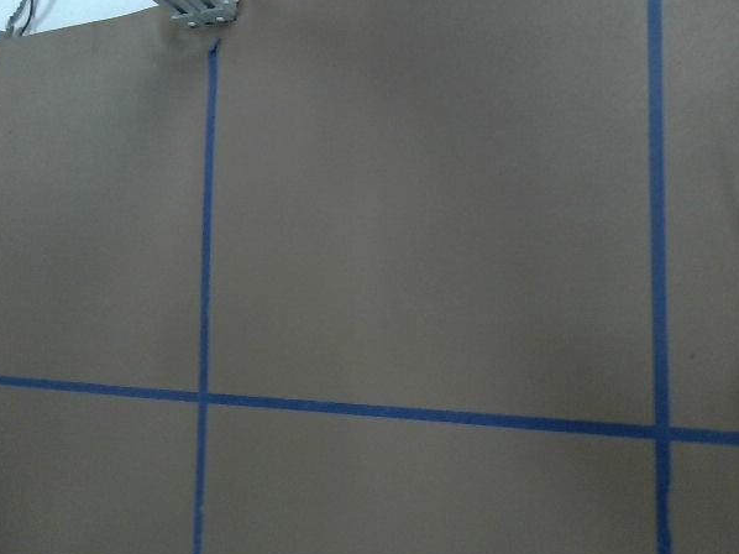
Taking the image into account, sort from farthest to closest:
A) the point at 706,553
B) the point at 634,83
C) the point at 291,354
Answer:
the point at 291,354 > the point at 634,83 > the point at 706,553

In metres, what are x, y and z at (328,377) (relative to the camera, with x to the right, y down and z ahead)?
(-0.036, 0.089, 0.503)

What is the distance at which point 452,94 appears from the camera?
486 mm

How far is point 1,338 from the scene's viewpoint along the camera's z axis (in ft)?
2.10

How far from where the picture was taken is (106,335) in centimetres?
59.0

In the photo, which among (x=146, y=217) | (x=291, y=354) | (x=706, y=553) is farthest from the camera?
(x=146, y=217)

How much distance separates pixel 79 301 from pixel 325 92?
13.40 inches

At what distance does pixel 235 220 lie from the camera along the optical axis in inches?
21.60

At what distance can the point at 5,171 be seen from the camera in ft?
2.16

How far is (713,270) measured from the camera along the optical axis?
16.11 inches

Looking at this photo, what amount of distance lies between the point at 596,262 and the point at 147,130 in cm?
45.6

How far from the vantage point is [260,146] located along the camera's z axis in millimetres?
546

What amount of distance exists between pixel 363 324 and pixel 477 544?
196 millimetres

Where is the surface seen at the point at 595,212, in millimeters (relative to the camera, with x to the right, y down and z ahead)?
(174, -50, 440)

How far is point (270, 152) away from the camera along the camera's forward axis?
1.779 feet

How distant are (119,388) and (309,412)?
21.3 cm

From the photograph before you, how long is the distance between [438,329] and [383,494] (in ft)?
0.47

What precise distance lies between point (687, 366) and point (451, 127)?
10.19 inches

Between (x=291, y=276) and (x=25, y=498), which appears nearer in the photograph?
(x=291, y=276)

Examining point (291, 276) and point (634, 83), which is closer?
point (634, 83)

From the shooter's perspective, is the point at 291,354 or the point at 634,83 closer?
the point at 634,83

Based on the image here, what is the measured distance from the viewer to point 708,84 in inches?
16.56

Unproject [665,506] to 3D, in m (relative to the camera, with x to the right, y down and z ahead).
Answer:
(0.210, 0.163, 0.407)
